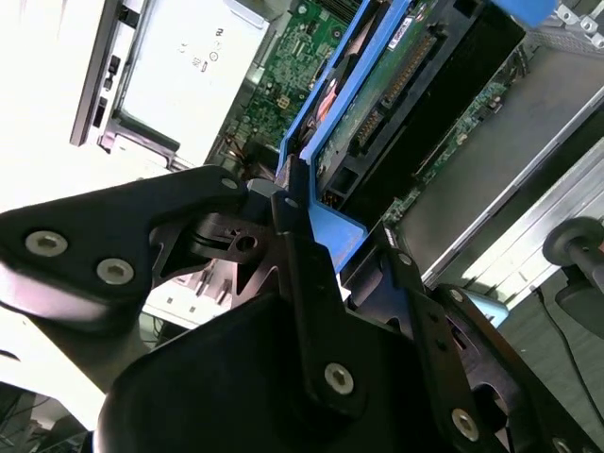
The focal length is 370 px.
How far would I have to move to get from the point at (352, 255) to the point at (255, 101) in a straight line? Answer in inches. 13.2 in.
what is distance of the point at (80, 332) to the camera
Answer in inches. 2.6 in.
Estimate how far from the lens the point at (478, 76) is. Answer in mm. 113 mm.
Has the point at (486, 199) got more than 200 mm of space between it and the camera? Yes.
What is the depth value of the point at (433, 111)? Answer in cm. 11.9 cm.
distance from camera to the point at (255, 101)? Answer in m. 0.428 m.
